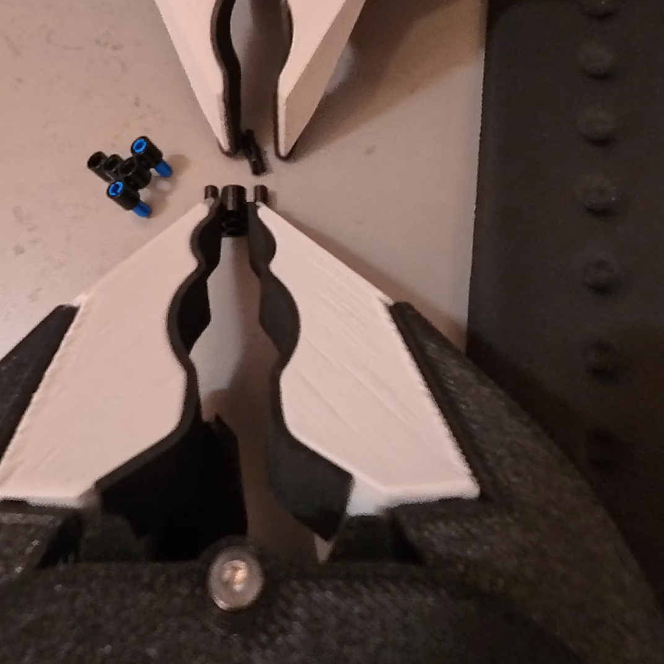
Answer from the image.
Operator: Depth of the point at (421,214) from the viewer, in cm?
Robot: 16.3 cm
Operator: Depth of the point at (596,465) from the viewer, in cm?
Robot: 13.7 cm
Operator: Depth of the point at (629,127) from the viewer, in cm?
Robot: 15.1 cm
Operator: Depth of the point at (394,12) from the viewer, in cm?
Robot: 17.3 cm
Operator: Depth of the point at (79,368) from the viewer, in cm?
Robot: 7.7 cm
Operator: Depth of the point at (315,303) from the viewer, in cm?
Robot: 9.7 cm
